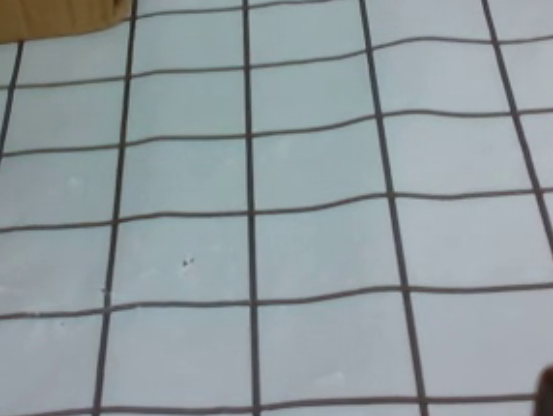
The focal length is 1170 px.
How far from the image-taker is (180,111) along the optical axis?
45.2 cm

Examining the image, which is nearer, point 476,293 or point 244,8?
point 476,293

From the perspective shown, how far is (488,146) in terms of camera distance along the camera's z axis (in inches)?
16.88

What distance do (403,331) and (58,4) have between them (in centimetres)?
20.4

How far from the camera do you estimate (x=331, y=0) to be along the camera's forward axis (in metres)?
0.497

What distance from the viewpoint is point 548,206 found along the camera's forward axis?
407 millimetres

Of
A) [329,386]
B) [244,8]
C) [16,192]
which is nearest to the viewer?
[329,386]

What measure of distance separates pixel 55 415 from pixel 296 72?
0.576 ft

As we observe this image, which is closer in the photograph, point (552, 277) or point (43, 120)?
point (552, 277)

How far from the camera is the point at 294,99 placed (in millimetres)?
453

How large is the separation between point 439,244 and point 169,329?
9.4cm

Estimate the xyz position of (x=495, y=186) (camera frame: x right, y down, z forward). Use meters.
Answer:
(0.075, -0.008, 0.414)

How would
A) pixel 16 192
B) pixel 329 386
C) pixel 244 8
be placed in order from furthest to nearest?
1. pixel 244 8
2. pixel 16 192
3. pixel 329 386

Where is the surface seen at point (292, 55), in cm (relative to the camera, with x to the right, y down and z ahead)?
(0.7, -6.2, 47.2)

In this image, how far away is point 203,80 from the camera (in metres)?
0.465

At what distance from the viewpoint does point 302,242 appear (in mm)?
401

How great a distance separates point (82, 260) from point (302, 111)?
4.17 inches

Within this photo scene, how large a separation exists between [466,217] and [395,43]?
9.8 centimetres

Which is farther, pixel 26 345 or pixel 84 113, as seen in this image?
pixel 84 113

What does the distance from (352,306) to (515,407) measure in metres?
0.058

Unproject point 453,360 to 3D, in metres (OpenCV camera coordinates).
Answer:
(0.052, 0.045, 0.364)

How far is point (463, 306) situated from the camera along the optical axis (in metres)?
0.379

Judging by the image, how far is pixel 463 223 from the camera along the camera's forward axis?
15.88 inches
